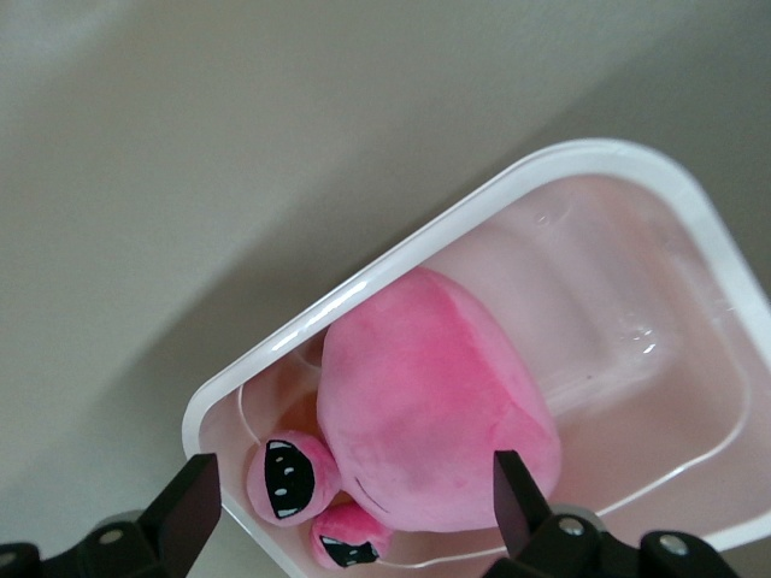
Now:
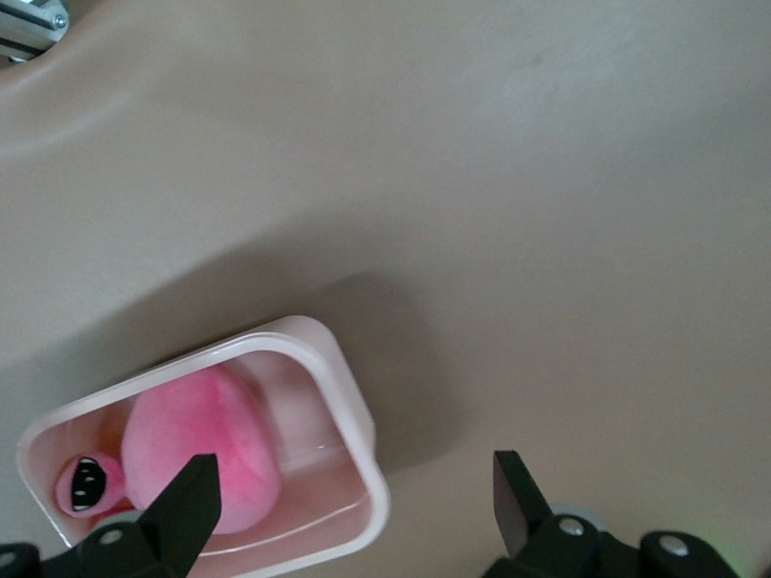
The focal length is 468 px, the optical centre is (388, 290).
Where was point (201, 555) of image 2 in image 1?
[457, 557]
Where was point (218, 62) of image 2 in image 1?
out of view
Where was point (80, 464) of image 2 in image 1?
[269, 451]
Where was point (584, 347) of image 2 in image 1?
out of view
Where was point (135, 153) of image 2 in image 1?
out of view
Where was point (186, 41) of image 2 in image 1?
out of view
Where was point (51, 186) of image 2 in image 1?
[137, 80]
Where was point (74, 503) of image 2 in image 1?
[275, 507]
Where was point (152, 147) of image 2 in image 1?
out of view
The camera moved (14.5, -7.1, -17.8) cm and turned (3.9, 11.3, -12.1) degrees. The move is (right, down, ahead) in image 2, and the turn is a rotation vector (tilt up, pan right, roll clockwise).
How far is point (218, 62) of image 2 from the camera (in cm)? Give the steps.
In image 1: out of view, so can't triangulate
Depth: about 46.8 cm
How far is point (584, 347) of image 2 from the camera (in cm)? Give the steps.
In image 1: out of view, so can't triangulate
Depth: about 52.7 cm
